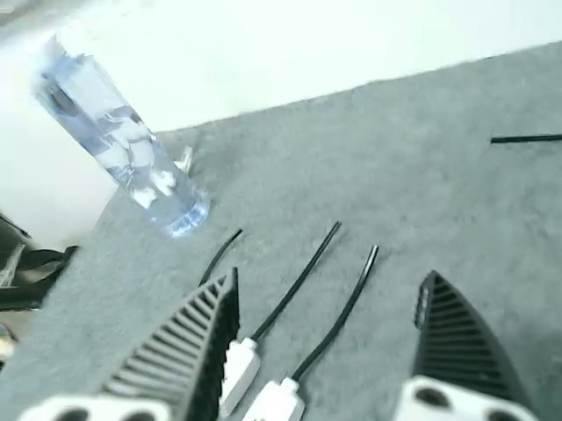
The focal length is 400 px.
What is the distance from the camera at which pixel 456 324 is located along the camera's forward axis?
0.313 ft

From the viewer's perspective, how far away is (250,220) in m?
0.384

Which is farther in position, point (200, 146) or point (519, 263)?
point (200, 146)

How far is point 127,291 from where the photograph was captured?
0.388 metres

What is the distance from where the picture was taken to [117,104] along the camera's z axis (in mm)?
361

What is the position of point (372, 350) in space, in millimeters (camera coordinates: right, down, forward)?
(68, 95, 267)

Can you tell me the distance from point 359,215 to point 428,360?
0.254 m

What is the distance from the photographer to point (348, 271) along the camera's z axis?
0.307m

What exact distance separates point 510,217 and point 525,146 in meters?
0.075

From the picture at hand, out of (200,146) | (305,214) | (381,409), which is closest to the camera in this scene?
(381,409)

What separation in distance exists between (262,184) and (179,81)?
247mm

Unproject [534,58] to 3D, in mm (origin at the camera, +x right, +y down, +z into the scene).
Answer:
(256, -146, 387)

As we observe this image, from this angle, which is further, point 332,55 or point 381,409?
point 332,55

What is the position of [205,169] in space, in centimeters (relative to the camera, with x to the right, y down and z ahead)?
(-7.6, -4.4, 46.3)

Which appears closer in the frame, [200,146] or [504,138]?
[504,138]

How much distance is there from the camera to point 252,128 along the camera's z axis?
18.80 inches

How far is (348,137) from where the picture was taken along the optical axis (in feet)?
1.338

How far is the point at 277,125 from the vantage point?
0.461 m

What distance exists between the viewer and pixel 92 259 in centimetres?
44.3

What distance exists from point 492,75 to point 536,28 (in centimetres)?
6.2

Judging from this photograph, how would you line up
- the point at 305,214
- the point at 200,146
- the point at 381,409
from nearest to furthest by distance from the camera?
the point at 381,409, the point at 305,214, the point at 200,146

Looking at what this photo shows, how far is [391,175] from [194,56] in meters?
0.316

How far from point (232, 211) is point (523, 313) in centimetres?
25.7
